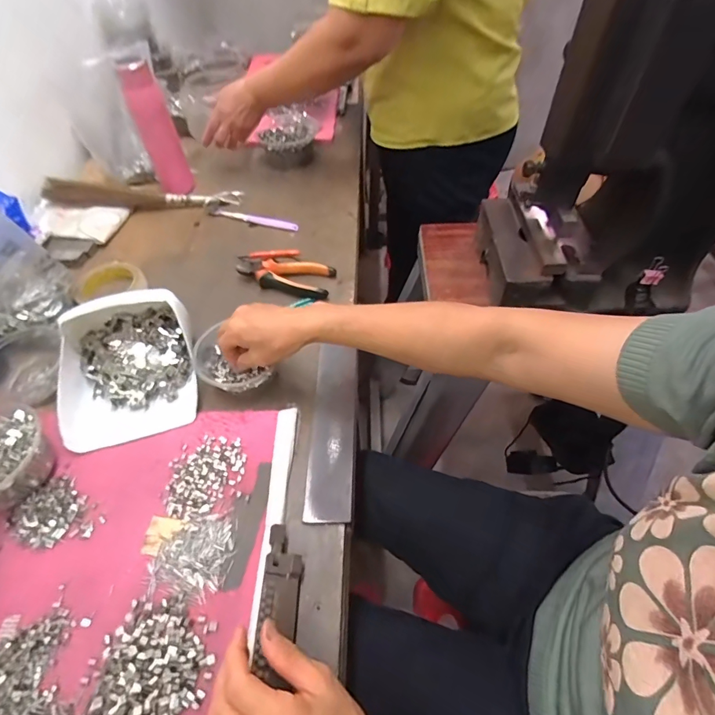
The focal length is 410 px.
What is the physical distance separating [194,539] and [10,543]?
189mm

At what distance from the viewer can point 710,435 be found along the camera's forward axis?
0.259 metres

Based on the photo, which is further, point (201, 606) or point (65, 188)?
point (65, 188)

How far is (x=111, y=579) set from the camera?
0.382m

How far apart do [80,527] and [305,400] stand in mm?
263

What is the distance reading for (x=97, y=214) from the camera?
0.723 m

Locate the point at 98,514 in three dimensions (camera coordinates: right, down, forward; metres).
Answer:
(-0.266, 0.161, 0.418)

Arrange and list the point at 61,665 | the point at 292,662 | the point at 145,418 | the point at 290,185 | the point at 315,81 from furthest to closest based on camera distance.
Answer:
the point at 290,185 → the point at 315,81 → the point at 145,418 → the point at 61,665 → the point at 292,662

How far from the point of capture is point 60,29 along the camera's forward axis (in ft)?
2.877

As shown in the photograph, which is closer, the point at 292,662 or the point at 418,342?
the point at 292,662

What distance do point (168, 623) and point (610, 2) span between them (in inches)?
28.61

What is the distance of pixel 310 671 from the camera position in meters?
0.305

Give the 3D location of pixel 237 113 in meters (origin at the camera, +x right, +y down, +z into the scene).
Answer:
(-0.225, -0.457, 0.767)

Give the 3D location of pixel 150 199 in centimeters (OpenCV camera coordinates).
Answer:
(-38.7, -29.6, 76.6)

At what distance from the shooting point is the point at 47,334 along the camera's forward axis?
21.53 inches

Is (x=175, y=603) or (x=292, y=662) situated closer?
(x=292, y=662)

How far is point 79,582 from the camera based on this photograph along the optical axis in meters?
0.380

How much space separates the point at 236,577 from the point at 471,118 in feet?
2.611

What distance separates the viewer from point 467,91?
70.5 centimetres

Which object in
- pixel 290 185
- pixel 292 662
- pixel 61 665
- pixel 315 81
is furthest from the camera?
pixel 290 185

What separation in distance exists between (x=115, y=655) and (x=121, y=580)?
0.195 feet

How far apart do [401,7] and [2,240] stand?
0.615 meters

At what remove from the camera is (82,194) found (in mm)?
747
